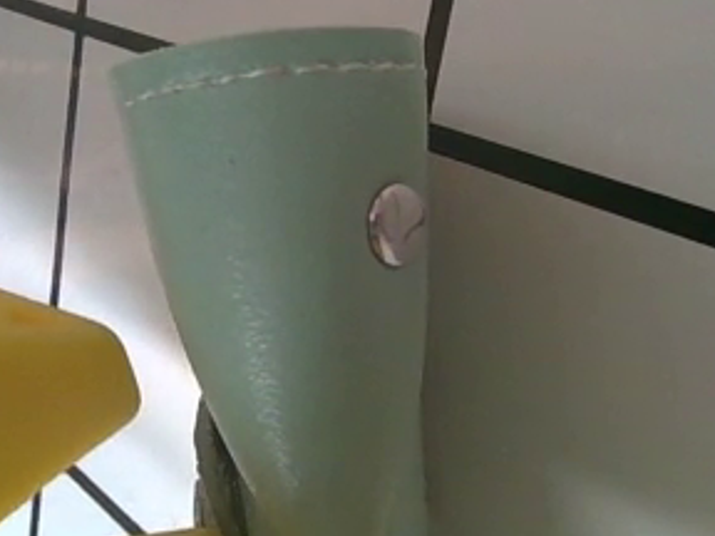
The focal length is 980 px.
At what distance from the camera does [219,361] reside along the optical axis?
0.250 ft

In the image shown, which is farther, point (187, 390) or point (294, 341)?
point (187, 390)

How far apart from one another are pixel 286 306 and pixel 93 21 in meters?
0.149

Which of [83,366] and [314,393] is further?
[83,366]

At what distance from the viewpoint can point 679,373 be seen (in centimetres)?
11.6

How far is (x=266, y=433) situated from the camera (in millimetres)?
74

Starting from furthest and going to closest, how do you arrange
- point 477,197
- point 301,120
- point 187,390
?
point 187,390
point 477,197
point 301,120

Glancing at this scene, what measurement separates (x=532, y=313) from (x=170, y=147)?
6.7 centimetres

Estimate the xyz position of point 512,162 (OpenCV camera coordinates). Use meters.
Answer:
(0.020, -0.014, 0.130)

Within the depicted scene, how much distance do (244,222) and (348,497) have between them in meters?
0.022

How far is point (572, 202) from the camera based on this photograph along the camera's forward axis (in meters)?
0.124

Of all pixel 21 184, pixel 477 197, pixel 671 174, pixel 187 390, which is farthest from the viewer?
pixel 21 184

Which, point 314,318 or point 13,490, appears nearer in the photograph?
point 314,318

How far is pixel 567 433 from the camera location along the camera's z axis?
0.418ft

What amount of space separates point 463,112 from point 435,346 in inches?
1.32

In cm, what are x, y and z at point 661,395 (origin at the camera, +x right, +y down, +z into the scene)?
(3.6, 1.5, 11.7)

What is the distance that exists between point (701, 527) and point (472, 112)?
60mm

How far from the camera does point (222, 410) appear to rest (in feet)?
0.254

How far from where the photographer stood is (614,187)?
0.391 feet

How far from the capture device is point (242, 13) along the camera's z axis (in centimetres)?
16.7

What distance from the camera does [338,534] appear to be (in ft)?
0.242

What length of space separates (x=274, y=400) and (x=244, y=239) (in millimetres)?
12

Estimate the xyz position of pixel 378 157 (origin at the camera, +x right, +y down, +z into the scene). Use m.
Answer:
(0.002, -0.009, 0.076)
